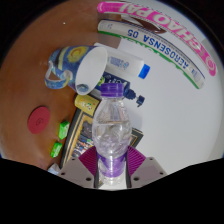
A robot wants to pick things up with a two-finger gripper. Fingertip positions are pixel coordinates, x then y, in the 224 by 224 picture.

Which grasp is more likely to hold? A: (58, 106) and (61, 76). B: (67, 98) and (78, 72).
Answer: B

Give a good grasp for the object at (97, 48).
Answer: [[60, 89], [82, 38]]

